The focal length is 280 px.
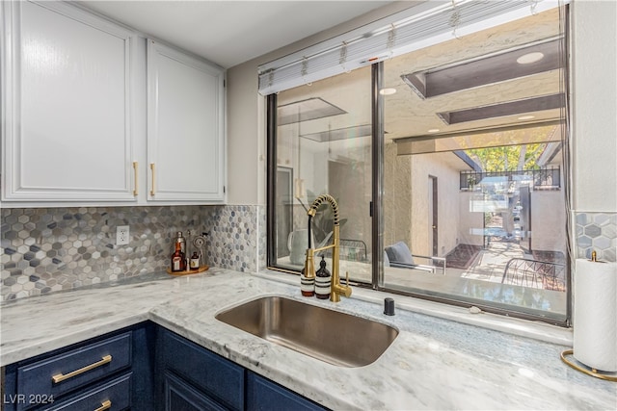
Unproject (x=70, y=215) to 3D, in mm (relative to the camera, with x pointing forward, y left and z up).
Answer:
(1539, 1296, -53)

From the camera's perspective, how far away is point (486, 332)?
106 centimetres

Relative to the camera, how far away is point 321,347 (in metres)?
1.33

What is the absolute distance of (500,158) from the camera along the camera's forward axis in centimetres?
121

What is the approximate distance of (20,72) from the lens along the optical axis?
3.74 feet

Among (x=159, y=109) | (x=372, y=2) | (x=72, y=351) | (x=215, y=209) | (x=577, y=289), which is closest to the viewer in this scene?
(x=577, y=289)

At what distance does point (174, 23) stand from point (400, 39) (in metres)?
1.15

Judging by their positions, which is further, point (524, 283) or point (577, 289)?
point (524, 283)

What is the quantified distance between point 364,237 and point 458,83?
2.90ft

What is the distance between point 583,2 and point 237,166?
1.79 metres

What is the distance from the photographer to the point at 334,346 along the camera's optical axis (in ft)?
4.26

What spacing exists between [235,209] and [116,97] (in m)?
0.91

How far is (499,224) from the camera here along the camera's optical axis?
1237 mm

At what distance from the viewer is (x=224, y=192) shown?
6.49ft

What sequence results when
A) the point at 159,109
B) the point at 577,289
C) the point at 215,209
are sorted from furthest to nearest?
1. the point at 215,209
2. the point at 159,109
3. the point at 577,289

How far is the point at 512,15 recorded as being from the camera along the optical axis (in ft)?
3.45

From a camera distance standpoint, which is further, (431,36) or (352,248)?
(352,248)

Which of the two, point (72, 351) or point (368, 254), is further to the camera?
point (368, 254)

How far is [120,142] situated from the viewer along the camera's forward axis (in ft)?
4.70

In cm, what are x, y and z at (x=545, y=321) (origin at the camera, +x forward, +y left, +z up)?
(105, -88, -43)

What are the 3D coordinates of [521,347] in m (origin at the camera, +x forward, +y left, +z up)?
(0.95, -0.71, -0.48)

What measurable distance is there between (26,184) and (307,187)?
1311mm

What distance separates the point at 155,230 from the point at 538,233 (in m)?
2.11
